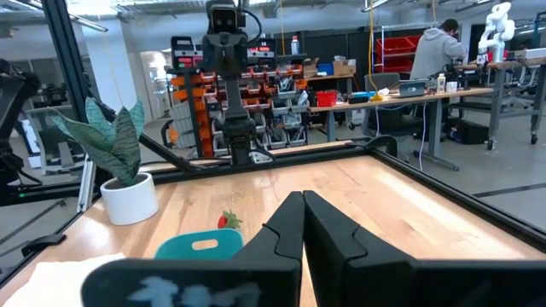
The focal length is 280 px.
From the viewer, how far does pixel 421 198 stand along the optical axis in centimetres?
53.3

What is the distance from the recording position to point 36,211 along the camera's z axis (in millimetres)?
2903

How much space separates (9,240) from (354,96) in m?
3.374

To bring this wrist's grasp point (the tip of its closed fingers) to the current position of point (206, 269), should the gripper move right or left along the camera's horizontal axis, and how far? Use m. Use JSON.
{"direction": "left", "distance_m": 0.019}

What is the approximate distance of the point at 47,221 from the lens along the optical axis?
269.1 centimetres

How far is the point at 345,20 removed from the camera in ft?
16.123

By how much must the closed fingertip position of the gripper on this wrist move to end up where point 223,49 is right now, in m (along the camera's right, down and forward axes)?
(-0.096, -0.196, 0.352)

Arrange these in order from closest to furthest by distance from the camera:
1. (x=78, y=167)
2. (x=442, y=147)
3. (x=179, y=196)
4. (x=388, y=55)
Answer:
(x=179, y=196) < (x=78, y=167) < (x=442, y=147) < (x=388, y=55)

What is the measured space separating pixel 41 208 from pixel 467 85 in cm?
497.2

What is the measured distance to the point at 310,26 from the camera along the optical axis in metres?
4.891

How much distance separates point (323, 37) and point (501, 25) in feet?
7.776

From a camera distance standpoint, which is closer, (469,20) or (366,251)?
(366,251)

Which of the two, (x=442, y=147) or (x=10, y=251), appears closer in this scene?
(x=10, y=251)

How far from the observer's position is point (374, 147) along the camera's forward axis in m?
0.829

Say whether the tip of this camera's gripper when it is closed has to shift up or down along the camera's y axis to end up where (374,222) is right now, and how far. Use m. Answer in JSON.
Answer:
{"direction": "down", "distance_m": 0.096}

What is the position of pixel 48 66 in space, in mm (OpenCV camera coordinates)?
(-3551, -1399, 4302)

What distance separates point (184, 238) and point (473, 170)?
10.946 ft

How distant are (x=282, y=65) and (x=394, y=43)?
3.209 meters

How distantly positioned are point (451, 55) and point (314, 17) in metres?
2.701

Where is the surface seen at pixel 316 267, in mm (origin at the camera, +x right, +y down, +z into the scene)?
(13, 33, 82)

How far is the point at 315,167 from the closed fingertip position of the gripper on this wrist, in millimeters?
671

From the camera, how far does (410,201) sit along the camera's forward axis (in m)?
0.526

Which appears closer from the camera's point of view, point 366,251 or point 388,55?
point 366,251

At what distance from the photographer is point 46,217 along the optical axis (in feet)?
9.133

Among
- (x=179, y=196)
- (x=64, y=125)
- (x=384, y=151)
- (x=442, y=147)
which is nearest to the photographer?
(x=64, y=125)

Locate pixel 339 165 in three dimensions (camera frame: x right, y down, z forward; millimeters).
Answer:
(182, 30, 768)

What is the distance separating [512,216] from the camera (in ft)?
1.382
